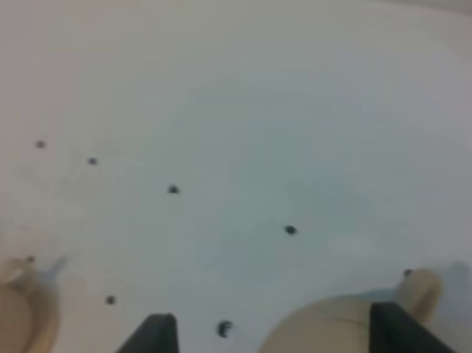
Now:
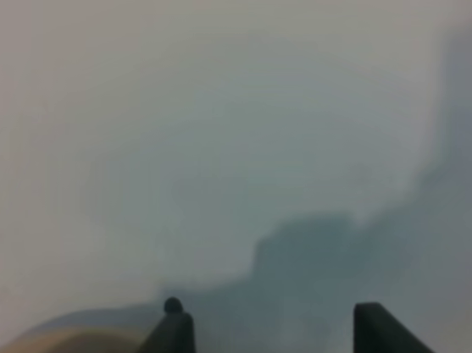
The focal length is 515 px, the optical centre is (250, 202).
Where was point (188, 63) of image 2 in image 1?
[417, 146]
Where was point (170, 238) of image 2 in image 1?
[406, 241]
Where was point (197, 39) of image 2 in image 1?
[423, 133]
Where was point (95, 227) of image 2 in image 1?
[360, 233]
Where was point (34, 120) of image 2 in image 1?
[326, 176]
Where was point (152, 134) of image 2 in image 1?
[395, 184]
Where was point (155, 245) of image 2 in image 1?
[397, 245]
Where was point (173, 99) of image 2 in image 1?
[408, 165]
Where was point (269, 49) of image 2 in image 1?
[468, 139]
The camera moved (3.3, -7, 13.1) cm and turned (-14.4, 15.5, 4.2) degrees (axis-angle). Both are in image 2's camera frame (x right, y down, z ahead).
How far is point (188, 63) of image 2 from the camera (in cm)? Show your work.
Same point in image 1: (417, 146)
Lens distortion: small
With the camera's turn undone = (417, 146) rotated by (14.4, -15.5, -4.2) degrees = (268, 7)
Parallax in x = 268 - 188 = 80 px
Pixels from centre = 268 - 250 = 18 px
Depth = (focal length * move right - pixels from centre * move ahead) / parallax = (515 * 3.3 - 18 * 13.1) / 80 = (1699.5 - 235.8) / 80 = 1463.7 / 80 = 18.3 cm
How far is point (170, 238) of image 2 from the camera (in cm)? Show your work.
Same point in image 1: (406, 241)
Lens distortion: small
With the camera's turn undone = (406, 241) rotated by (14.4, -15.5, -4.2) degrees = (260, 105)
Parallax in y = 105 - 238 = -133 px
Pixels from centre = 105 - 202 = -97 px
Depth = (focal length * move down - pixels from centre * move ahead) / parallax = (515 * (-7) - (-97) * 13.1) / (-133) = (-3605 - (-1270.7)) / (-133) = -2334.3 / (-133) = 17.6 cm
